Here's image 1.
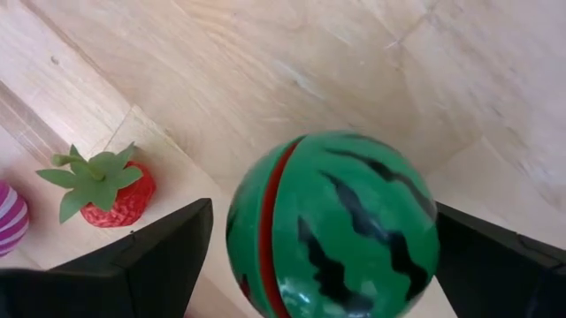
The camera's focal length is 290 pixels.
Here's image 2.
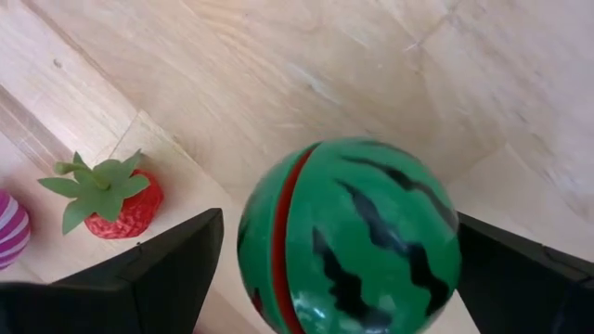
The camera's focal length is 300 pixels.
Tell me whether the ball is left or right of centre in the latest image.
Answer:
Left
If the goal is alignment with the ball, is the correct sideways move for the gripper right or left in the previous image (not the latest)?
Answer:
Left
